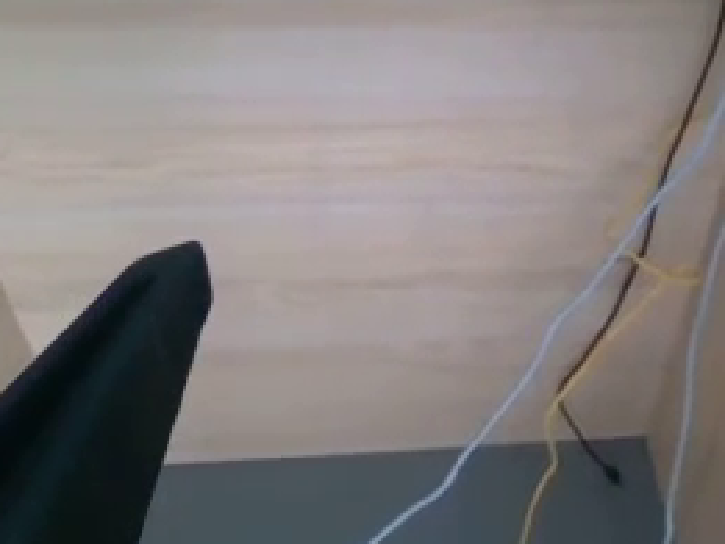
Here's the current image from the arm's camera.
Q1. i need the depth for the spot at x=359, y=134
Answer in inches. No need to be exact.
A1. 33 in.

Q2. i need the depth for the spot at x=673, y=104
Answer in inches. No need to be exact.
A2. 32 in.

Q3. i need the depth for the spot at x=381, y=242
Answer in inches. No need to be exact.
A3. 37 in.

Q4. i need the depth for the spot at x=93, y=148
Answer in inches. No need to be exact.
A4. 34 in.

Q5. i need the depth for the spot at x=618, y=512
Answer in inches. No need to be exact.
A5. 43 in.

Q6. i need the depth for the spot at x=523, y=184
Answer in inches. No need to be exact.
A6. 35 in.

